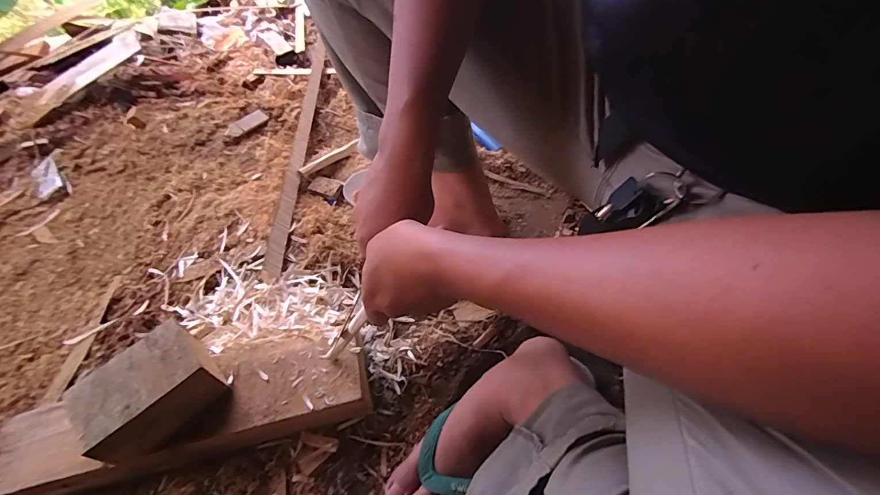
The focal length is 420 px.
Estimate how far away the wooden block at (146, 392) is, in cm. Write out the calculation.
Edges: (82, 454), (216, 364)
True size ≈ 17.2 cm
Apparent size = √((216 − 82)² + (454 − 364)²) = 161 px
Depth = focal length × true size ÷ apparent size = 420 × 17.2 ÷ 161 = 44.9 cm
